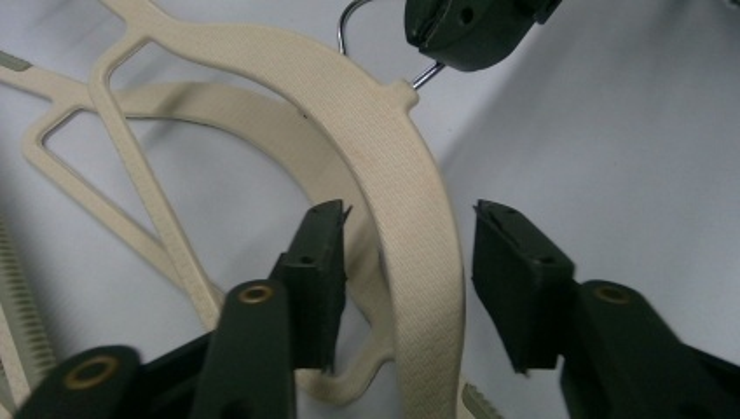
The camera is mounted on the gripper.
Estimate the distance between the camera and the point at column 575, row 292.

About 6.6 cm

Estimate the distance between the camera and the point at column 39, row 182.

About 13.5 cm

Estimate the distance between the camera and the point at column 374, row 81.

About 9.3 cm

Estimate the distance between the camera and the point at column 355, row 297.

About 11.5 cm

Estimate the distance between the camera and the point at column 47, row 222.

About 12.9 cm

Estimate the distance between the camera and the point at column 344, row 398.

About 10.6 cm

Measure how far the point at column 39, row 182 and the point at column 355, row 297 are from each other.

About 12.2 cm

